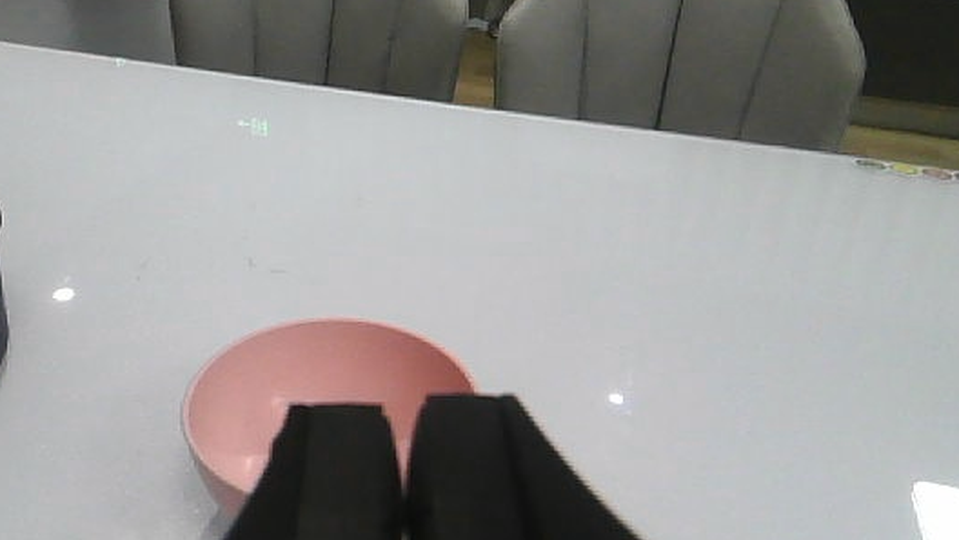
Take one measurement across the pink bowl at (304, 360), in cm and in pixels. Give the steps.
Real size ≈ 13.2 cm
Opposite edges: (186, 437), (462, 366)
Apparent size = sqrt((462 - 186)^2 + (437 - 366)^2) = 285 px
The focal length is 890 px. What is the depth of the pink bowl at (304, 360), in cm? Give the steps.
Depth = focal length * real size / apparent size = 890 * 13.2 / 285 = 41.2 cm
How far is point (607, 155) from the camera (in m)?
0.827
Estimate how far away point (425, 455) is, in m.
0.100
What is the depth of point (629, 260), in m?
0.650
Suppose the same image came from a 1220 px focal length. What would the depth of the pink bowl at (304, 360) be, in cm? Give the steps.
Depth = focal length * real size / apparent size = 1220 * 13.2 / 285 = 56.5 cm
